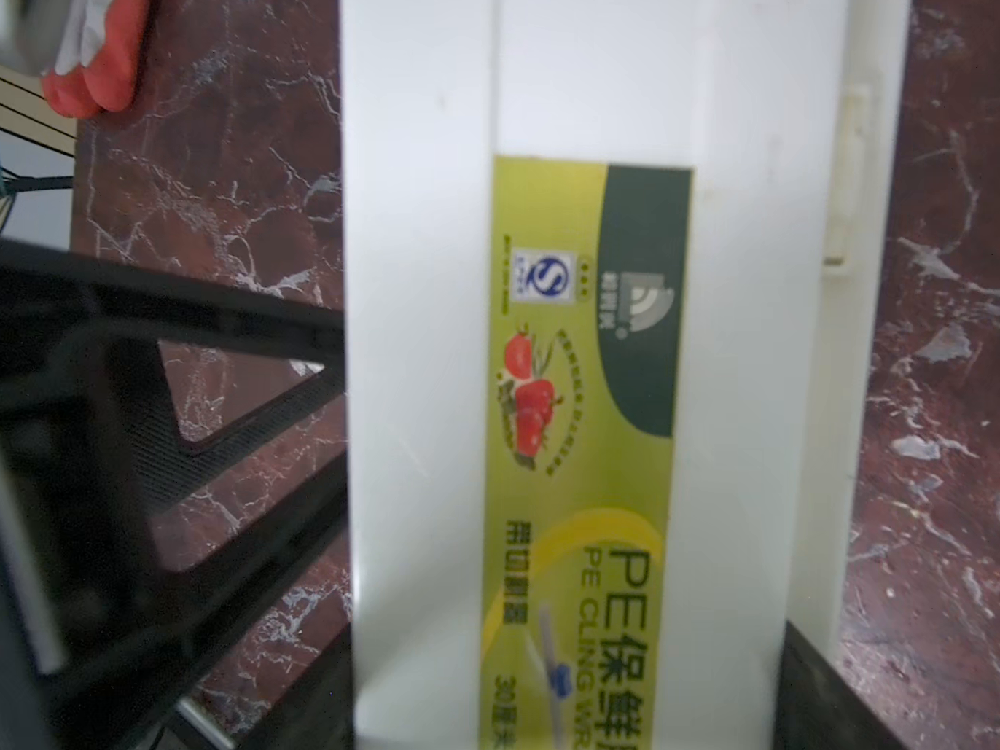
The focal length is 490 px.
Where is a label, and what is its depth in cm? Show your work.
Location: (586, 223)
Edges: (486, 482), (669, 492)
Size in pixels = √((669 - 486)² + (492 - 482)²) = 183 px
Actual size ≈ 2.7 cm
Depth = focal length × actual size / size in pixels = 490 × 2.7 / 183 = 7.2 cm
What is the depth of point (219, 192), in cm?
27.4
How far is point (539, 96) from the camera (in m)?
0.066
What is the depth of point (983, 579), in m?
0.156
